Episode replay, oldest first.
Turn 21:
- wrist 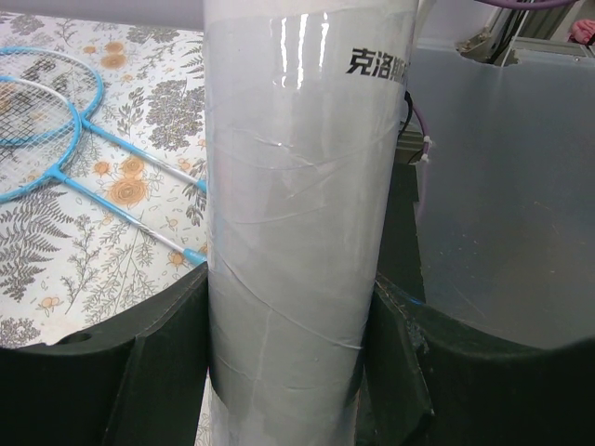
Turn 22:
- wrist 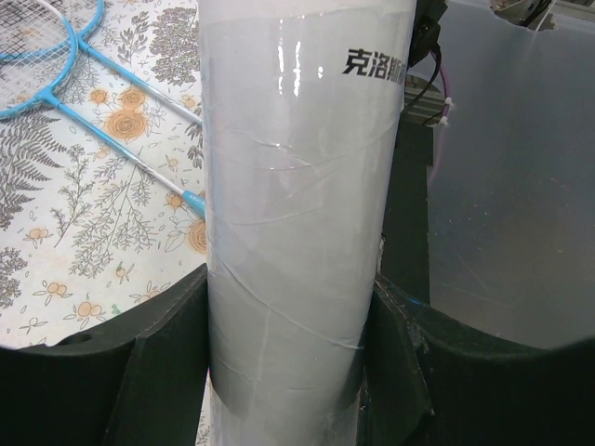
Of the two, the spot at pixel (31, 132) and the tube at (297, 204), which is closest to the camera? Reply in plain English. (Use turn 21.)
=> Depth-wise, of the spot at pixel (31, 132) and the tube at (297, 204), the nearer is the tube at (297, 204).
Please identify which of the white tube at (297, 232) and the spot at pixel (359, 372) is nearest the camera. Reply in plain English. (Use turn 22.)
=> Depth-wise, of the white tube at (297, 232) and the spot at pixel (359, 372), the nearer is the white tube at (297, 232).
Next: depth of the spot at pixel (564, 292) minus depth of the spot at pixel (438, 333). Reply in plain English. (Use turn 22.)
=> Relative to the camera, the spot at pixel (564, 292) is deeper than the spot at pixel (438, 333) by 31 cm.
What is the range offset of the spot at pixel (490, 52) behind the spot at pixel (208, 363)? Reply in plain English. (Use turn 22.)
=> The depth of the spot at pixel (490, 52) minus the depth of the spot at pixel (208, 363) comes out to 44 cm.
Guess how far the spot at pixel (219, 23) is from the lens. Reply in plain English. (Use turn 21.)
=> From the look of it, the spot at pixel (219, 23) is 9 cm from the camera.
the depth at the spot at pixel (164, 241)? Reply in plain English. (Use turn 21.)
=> The scene depth at the spot at pixel (164, 241) is 41 cm.
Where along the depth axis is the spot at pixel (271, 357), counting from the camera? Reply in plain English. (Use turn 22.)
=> The spot at pixel (271, 357) sits 10 cm from the camera.
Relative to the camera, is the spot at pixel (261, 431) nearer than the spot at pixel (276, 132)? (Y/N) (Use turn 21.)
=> N
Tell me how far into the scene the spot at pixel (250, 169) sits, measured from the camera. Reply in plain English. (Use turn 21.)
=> The z-distance from the camera to the spot at pixel (250, 169) is 9 cm.
